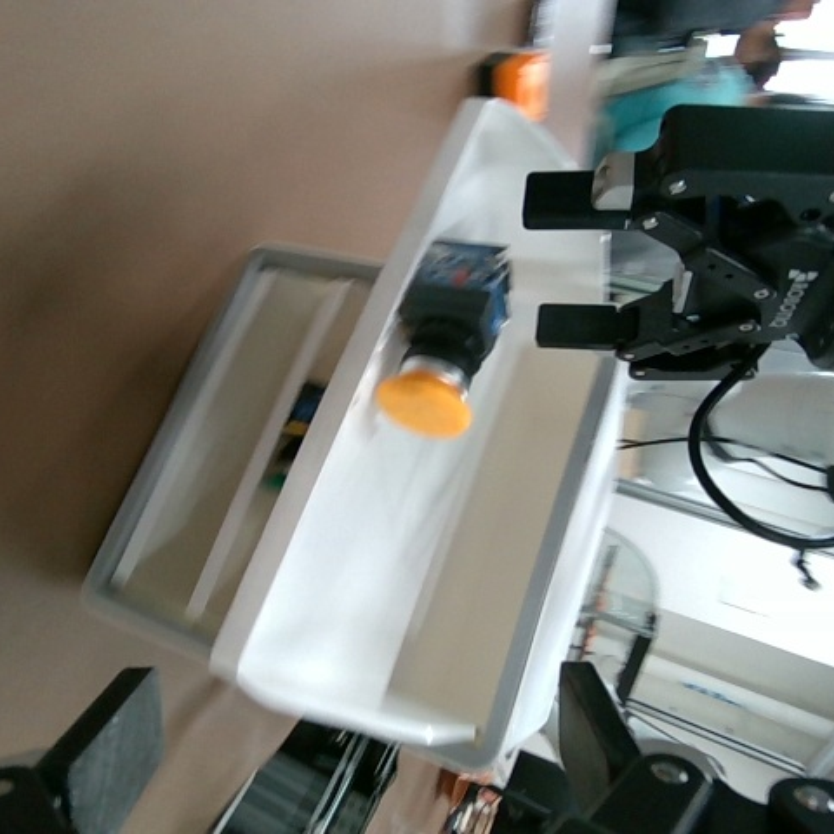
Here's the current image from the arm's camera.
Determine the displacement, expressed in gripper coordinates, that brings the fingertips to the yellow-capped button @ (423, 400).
Right by 0.016 metres, up by 0.063 metres and forward by 0.100 metres.
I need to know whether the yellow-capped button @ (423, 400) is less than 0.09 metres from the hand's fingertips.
No.
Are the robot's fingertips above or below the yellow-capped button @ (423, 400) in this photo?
Below.
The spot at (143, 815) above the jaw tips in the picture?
No.
